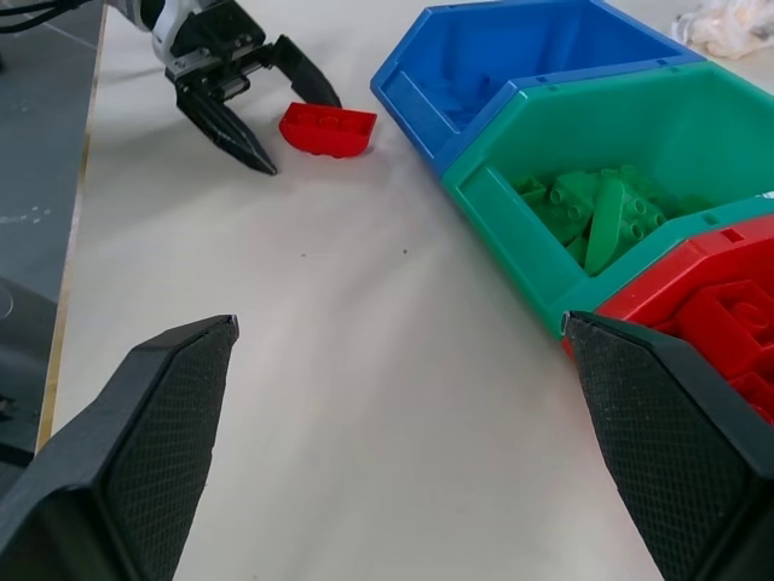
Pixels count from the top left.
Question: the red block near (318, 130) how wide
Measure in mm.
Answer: 33 mm.

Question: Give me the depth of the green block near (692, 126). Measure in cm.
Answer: 29.8 cm.

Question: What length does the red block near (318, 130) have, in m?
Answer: 0.061 m.

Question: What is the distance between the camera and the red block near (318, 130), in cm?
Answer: 32.0 cm.

